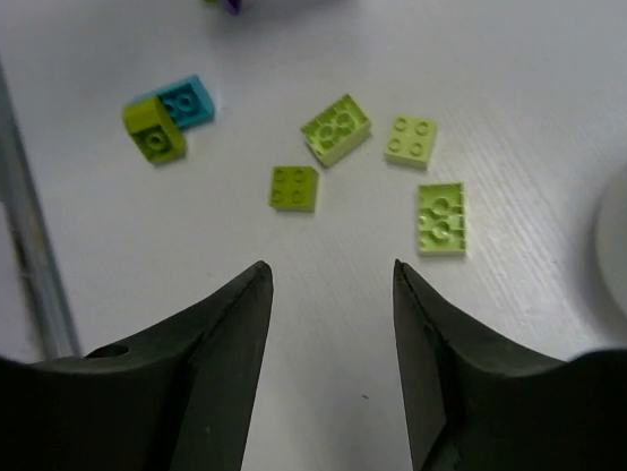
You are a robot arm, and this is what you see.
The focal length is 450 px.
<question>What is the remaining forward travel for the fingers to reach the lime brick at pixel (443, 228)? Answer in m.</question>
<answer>Roughly 0.107m.</answer>
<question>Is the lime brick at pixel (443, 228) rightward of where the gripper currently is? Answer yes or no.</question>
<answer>Yes.</answer>
